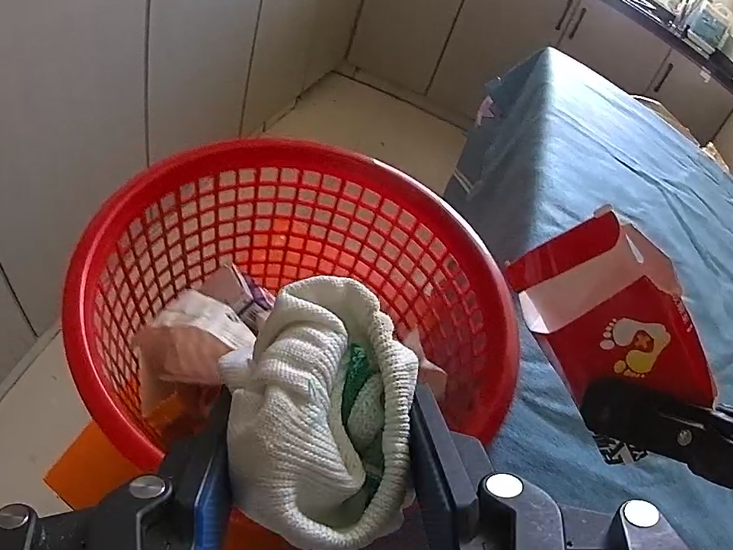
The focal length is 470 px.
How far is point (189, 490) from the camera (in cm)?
7.8
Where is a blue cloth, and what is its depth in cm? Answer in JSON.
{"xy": [568, 145], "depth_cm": 37.1}
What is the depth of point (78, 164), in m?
0.709
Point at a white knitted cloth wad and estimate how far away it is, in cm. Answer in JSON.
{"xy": [293, 461], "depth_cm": 8.8}
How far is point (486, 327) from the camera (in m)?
0.222
